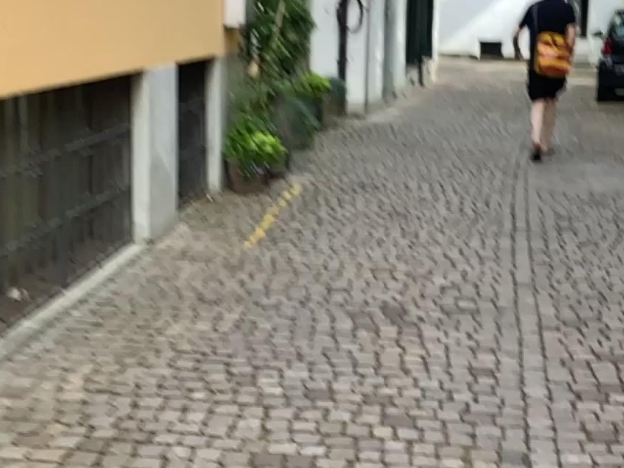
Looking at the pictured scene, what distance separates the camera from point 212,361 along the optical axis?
15.0ft

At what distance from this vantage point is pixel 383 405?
4.17m

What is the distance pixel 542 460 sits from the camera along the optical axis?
3720mm

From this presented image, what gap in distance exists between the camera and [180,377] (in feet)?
14.4

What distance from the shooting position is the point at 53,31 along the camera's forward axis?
16.1 ft
